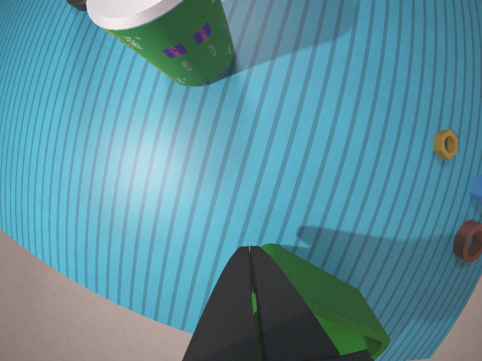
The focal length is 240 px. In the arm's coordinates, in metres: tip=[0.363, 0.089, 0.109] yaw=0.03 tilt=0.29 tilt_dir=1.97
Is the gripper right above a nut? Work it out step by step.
Nut: pixel (449, 144)
Spot straight below the gripper: (252, 225)
Gap right in the picture ≈ 0.204 m
Gap up in the picture ≈ 0.079 m
Picture right, in the arm's axes = (cos(yaw), sin(yaw)) = (cos(0.03), sin(0.03)) = (1.000, 0.030)
Picture up, in the arm's axes = (-sin(yaw), cos(yaw)) = (-0.030, 1.000)
Move = gap right × picture right + gap up × picture up = 0.204 × (1.000, 0.030) + 0.079 × (-0.030, 1.000) = (0.202, 0.085) m
New position = tip + move = (0.363, 0.089) + (0.202, 0.085) = (0.565, 0.174) m
Distance to move = √(0.202² + 0.085²) = 0.219 m
Lined up (within 0.02 m)? 0.219 ≥ 0.02, so no
